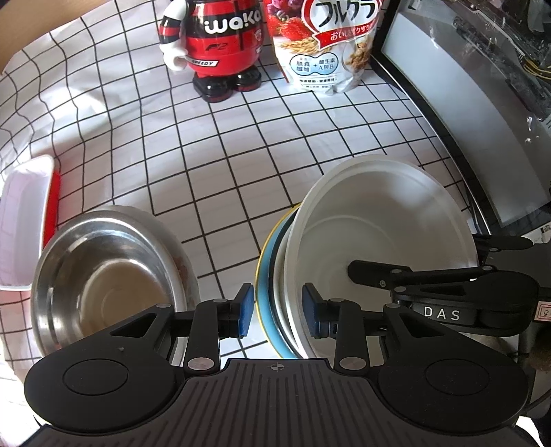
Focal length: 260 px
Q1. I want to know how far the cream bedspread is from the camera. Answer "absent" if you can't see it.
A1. absent

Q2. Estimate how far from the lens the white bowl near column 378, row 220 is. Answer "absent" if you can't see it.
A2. Around 18.8 cm

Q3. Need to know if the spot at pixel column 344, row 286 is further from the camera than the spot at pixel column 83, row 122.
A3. No

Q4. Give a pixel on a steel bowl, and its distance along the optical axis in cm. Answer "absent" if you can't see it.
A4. column 103, row 285, 21.6 cm

